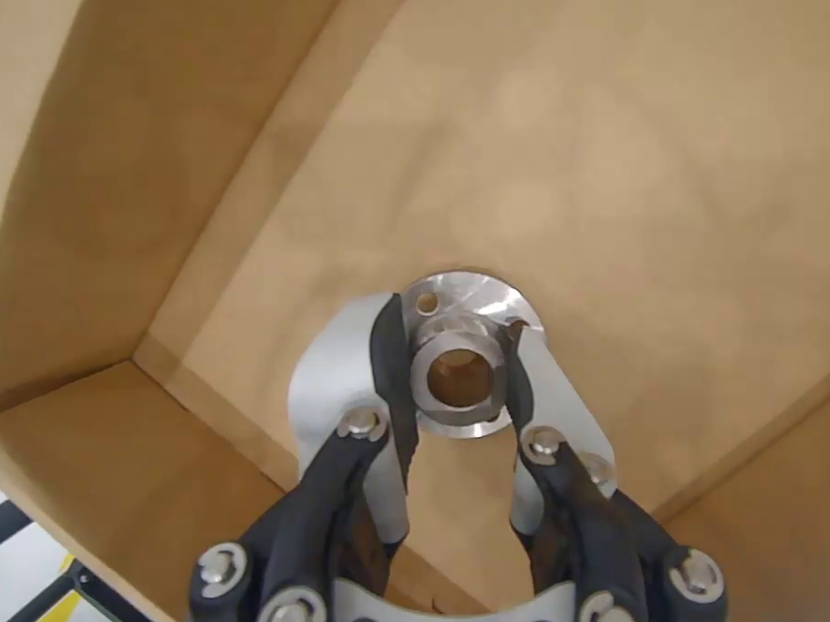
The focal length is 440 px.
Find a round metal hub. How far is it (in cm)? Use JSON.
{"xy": [458, 316], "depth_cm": 13.5}
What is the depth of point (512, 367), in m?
0.12
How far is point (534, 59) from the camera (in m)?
0.12
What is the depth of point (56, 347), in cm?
12.9
